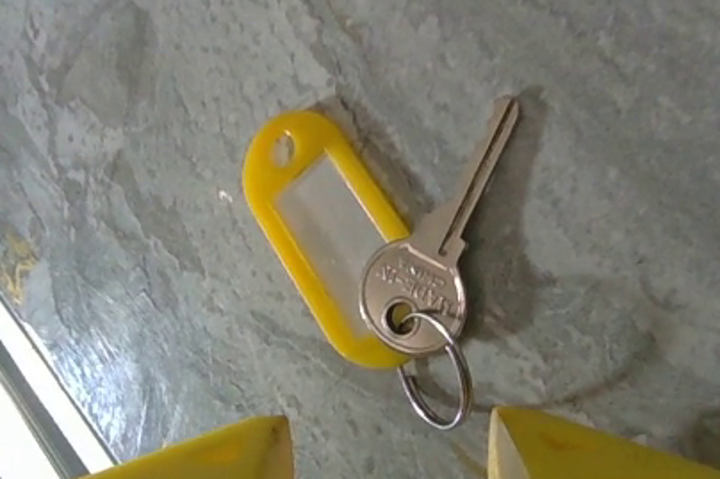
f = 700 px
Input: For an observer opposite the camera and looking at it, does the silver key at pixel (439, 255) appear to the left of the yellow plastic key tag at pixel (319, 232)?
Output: yes
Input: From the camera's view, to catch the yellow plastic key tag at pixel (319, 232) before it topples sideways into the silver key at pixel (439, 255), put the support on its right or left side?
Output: right
